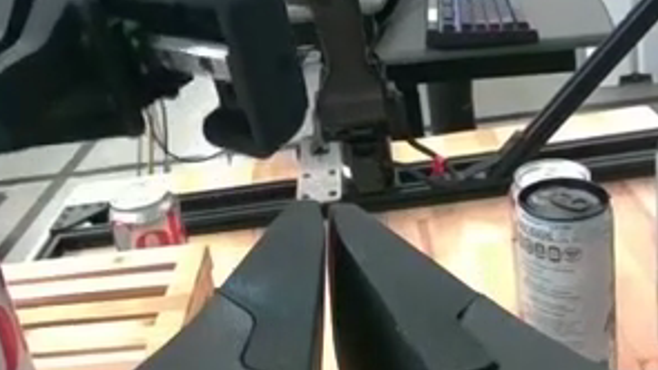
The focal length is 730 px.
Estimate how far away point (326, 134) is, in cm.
78.5
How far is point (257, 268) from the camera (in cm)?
8.0
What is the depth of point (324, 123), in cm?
75.5
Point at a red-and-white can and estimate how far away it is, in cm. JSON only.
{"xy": [146, 212], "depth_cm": 64.6}
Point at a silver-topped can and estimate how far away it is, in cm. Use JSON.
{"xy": [567, 212], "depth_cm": 43.8}
